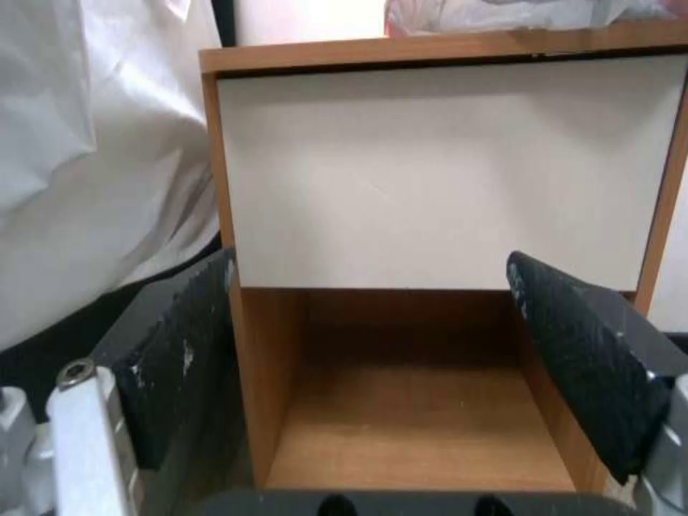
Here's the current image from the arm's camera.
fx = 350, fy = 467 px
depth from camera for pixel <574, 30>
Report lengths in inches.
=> About 9.3 in
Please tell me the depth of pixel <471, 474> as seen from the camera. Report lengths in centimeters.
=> About 44.7 cm
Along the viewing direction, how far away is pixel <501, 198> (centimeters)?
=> About 30.9 cm
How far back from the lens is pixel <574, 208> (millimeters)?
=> About 303 mm
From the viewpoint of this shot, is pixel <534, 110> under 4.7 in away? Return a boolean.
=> False
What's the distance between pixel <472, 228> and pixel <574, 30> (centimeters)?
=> About 13.5 cm
